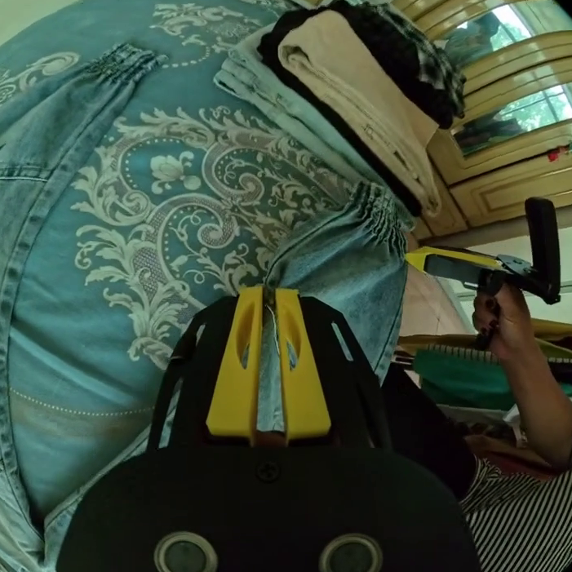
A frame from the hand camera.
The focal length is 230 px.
Q: camera to point (329, 403) distance pls
Give it in millimeters.
A: 68 millimeters
Q: Nearer to camera: point (232, 184), or point (343, 406)?
A: point (343, 406)
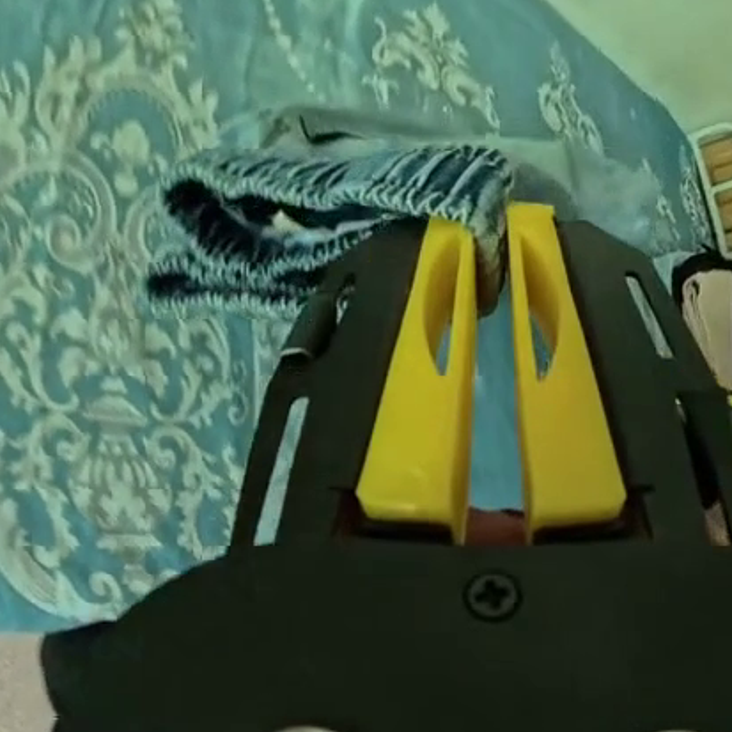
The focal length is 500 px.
Q: camera to point (190, 0) distance pls
Give it in millimeters.
A: 404 millimeters
Q: Nearer to camera: point (704, 307), or point (62, 70)?
A: point (62, 70)
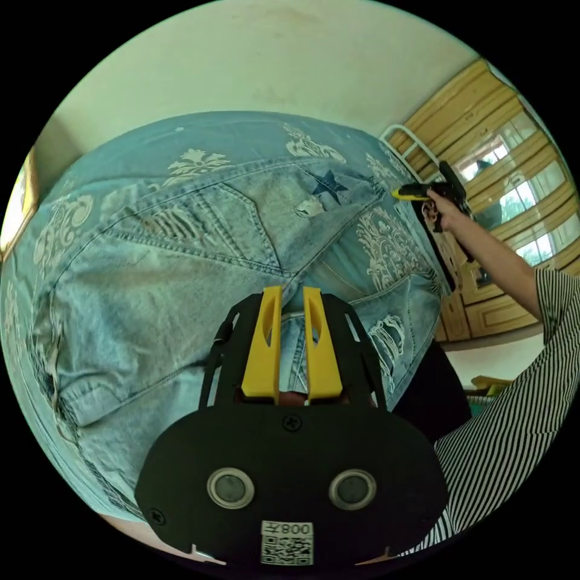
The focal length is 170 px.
Q: camera to point (264, 229) distance pls
Give it in millimeters.
A: 309 millimeters
Q: Nearer to camera: point (386, 335), or point (366, 202)?
A: point (386, 335)
